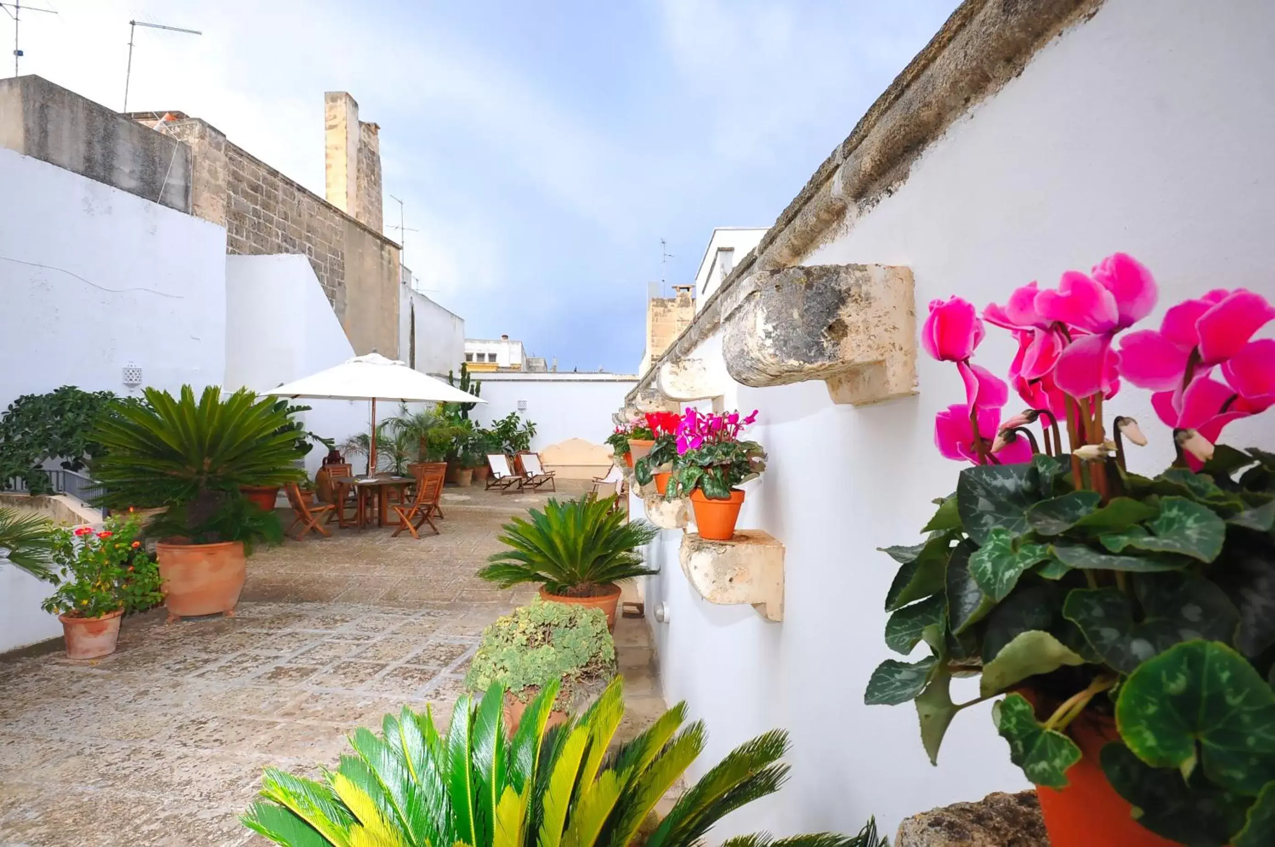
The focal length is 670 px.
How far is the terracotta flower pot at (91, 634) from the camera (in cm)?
387.1
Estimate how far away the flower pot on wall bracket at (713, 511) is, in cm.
172.8
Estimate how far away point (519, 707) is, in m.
2.828
